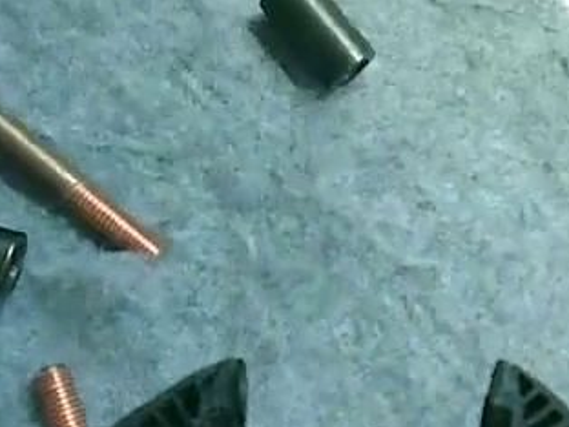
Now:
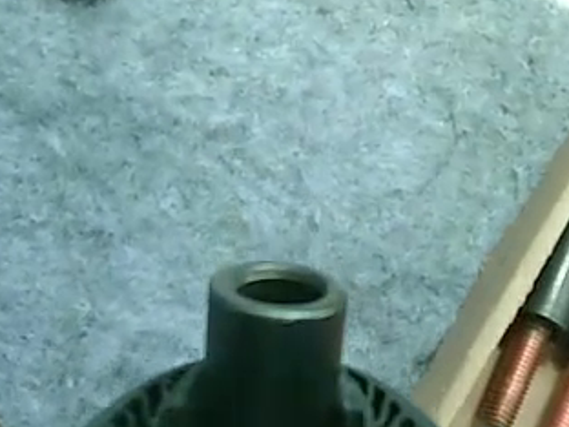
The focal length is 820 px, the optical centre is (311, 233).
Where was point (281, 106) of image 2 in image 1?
[478, 261]
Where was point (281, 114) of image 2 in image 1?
[476, 269]
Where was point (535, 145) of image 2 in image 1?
out of view
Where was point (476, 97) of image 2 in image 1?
out of view
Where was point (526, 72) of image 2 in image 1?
out of view
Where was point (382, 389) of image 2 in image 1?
on the gripper
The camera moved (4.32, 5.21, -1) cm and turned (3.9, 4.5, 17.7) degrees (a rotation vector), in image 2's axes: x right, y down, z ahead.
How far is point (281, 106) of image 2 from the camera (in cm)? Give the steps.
In image 1: (478, 261)
Lens distortion: small
Corrected for the turn = (478, 261) rotated by (-3.9, -4.5, -17.7) degrees = (422, 274)
Parallax in y = 274 - 106 = 168 px
Pixels from centre = 274 - 233 = 41 px
Depth = (focal length * move down - pixels from centre * move ahead) / parallax = (820 * 5.21 - 41 * (-1)) / 168 = (4272.2 - (-41)) / 168 = 4313.2 / 168 = 25.7 cm
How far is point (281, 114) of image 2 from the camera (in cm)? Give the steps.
In image 1: (476, 269)
Lens distortion: small
Corrected for the turn = (476, 269) rotated by (-3.9, -4.5, -17.7) degrees = (423, 282)
Parallax in y = 282 - 114 = 168 px
Pixels from centre = 282 - 233 = 49 px
Depth = (focal length * move down - pixels from centre * move ahead) / parallax = (820 * 5.21 - 49 * (-1)) / 168 = (4272.2 - (-49)) / 168 = 4321.2 / 168 = 25.7 cm
